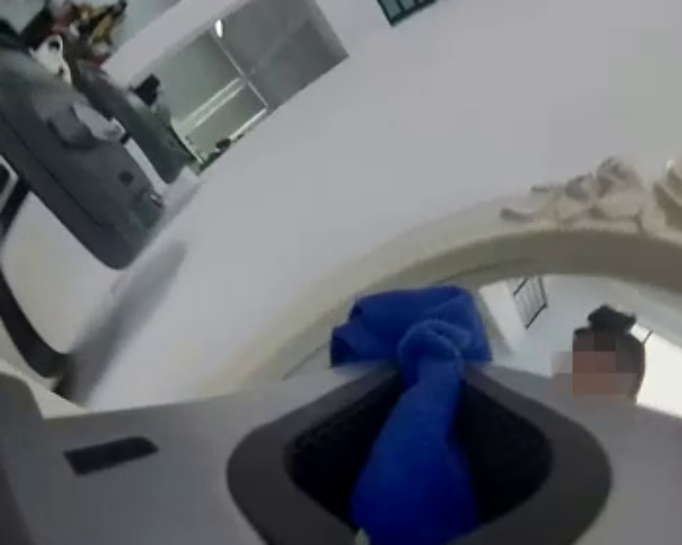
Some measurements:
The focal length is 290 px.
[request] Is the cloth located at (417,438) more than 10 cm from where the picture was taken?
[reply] No.
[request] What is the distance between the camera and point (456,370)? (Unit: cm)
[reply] About 9.3 cm.
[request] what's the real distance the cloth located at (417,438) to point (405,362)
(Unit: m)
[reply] They're about 0.027 m apart.
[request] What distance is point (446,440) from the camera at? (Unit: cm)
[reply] It's roughly 8.4 cm from the lens.
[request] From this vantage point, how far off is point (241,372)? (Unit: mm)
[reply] About 306 mm.
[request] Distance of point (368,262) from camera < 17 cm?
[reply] No.
